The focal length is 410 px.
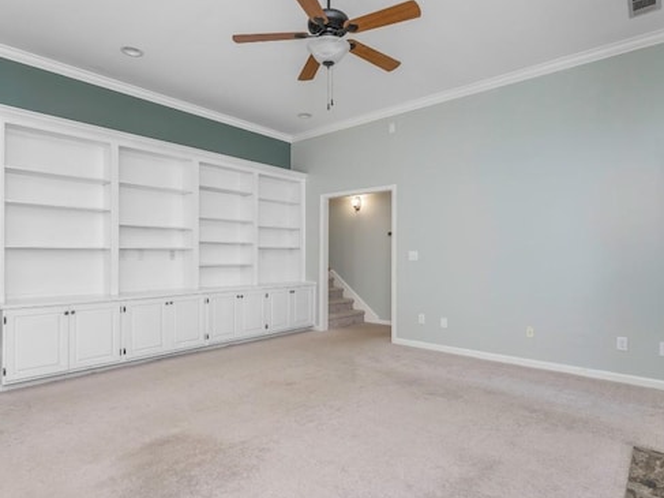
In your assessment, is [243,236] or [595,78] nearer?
[595,78]

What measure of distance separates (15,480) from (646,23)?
5408 millimetres

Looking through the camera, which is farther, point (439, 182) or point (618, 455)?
point (439, 182)

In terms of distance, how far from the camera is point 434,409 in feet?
10.1

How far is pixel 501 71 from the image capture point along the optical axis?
4.39 metres

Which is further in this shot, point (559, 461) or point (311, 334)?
point (311, 334)

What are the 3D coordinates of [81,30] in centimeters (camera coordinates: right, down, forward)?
(-217, -188, 355)

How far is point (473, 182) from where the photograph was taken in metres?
4.78

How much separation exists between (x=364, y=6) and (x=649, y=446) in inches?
141

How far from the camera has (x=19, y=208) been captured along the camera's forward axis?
393cm

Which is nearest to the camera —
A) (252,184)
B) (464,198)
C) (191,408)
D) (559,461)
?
(559,461)

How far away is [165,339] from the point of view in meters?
4.57

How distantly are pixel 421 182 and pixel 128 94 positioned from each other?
3.65 metres

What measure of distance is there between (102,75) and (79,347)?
286 cm

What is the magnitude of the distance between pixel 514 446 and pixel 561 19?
3.31 meters

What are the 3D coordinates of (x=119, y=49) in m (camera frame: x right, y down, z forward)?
(-2.01, -1.87, 3.88)

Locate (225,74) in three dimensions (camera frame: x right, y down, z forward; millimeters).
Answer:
(-1147, -1873, 4439)

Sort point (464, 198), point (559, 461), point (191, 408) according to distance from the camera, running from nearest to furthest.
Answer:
point (559, 461) → point (191, 408) → point (464, 198)

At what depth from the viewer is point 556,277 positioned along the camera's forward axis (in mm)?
4160

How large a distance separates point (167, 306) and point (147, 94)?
2530 millimetres

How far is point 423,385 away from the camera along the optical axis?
369 cm

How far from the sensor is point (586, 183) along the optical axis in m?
4.01

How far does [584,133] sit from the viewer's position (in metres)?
4.03
